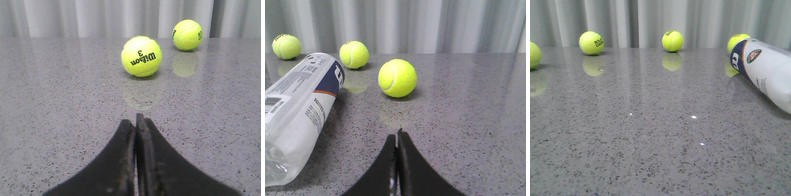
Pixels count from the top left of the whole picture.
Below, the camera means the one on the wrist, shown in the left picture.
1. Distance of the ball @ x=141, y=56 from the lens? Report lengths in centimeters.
Around 35.3cm.
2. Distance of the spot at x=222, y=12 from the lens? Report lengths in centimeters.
Around 60.8cm.
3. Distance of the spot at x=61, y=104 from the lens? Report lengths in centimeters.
Around 31.5cm.
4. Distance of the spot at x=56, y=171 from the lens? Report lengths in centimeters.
Around 21.0cm.
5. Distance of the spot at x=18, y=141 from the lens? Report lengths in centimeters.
Around 24.8cm.
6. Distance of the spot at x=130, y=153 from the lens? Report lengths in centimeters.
Around 8.8cm.
